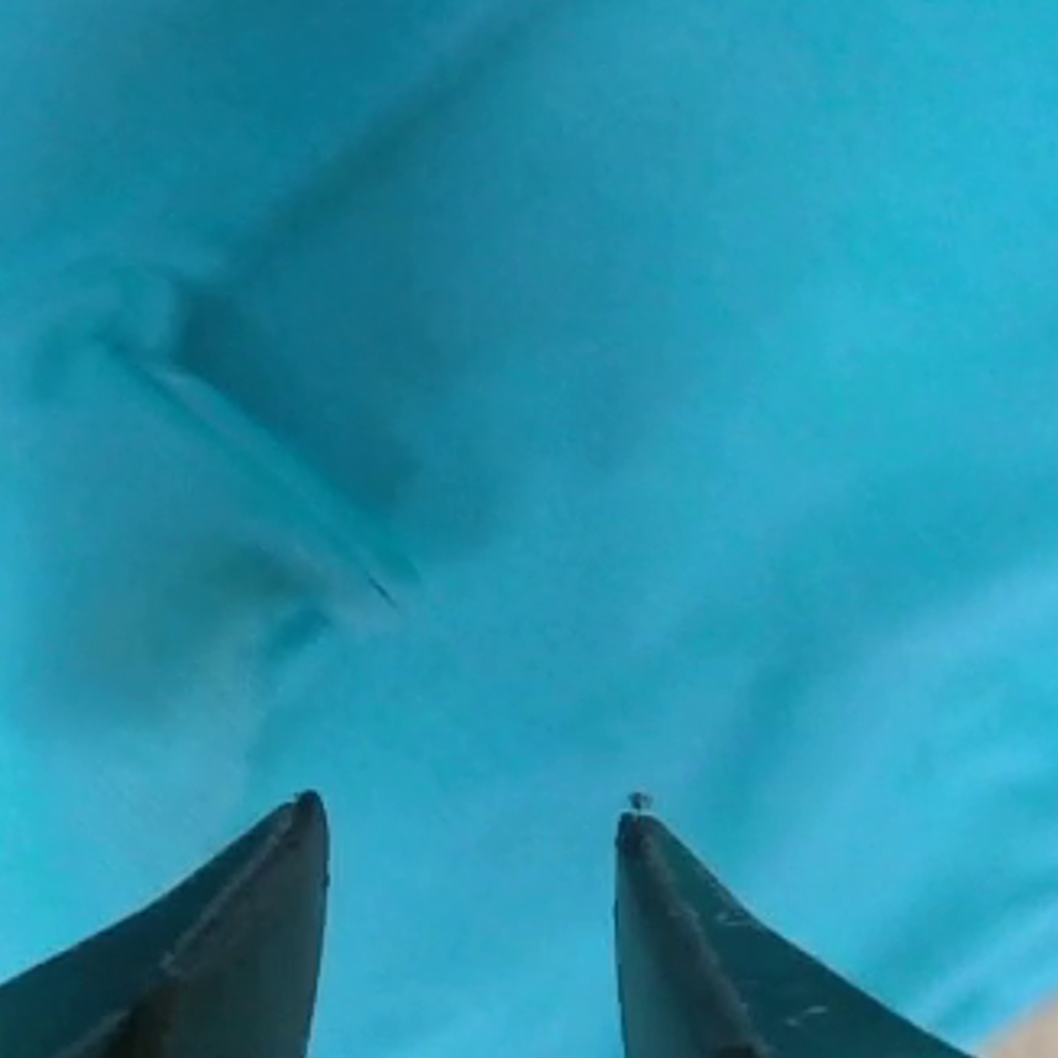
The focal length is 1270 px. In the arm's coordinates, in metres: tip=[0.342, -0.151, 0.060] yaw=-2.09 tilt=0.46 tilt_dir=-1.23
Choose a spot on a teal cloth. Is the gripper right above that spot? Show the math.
Teal cloth: pixel (907, 389)
Where the gripper would land: (384, 647)
Error right in the image ≈ 0.082 m
Error up in the image ≈ 0.033 m
Image right, in the arm's axes = (cos(yaw), sin(yaw)) = (cos(-2.09), sin(-2.09)) = (-0.496, -0.868)
Image up, in the arm's axes = (-sin(yaw), cos(yaw)) = (0.868, -0.496)
Move = error right * image right + error up * image up = 0.082 * (-0.496, -0.868) + 0.033 * (0.868, -0.496) = (-0.012, -0.088) m
Goal = tip + move = (0.342, -0.151) + (-0.012, -0.088) = (0.330, -0.239) m
Distance to move = sqrt((-0.012)^2 + (-0.088)^2) = 0.089 m
Lined up (within 0.02 m)? 0.089 >= 0.02, so no
